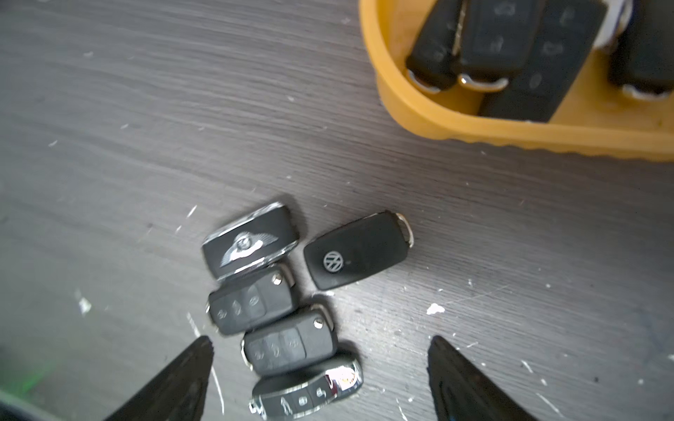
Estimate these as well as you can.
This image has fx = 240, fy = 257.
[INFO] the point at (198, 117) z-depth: 16.9 centimetres
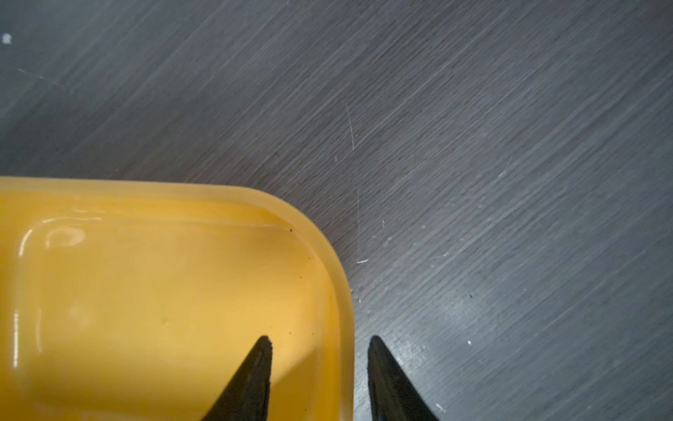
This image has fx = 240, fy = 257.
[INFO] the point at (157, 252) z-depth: 14.9 centimetres
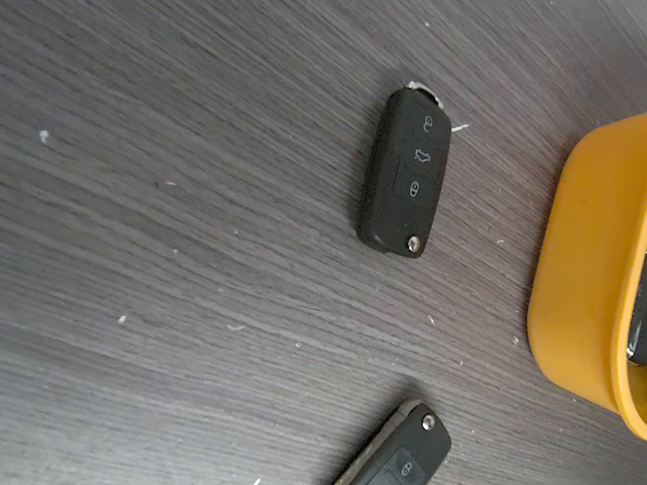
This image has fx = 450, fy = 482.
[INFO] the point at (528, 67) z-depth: 23.7 centimetres
